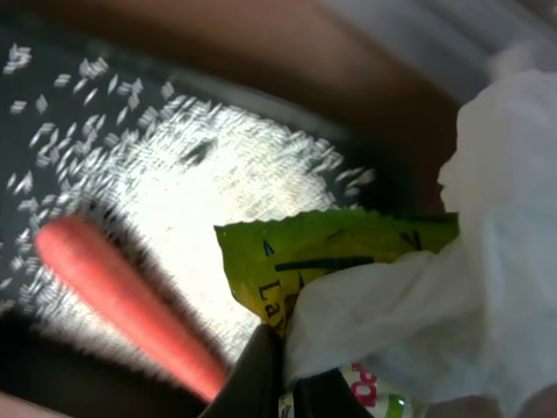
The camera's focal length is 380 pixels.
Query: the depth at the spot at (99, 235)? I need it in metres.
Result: around 0.21 m
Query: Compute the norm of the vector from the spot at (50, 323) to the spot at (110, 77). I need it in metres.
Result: around 0.15 m
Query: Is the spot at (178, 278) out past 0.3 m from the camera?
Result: no
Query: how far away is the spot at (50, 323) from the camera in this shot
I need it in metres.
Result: around 0.23 m
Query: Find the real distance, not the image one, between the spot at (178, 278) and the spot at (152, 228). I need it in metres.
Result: around 0.03 m
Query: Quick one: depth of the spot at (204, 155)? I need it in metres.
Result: around 0.21 m
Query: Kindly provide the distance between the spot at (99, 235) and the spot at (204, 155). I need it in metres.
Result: around 0.07 m
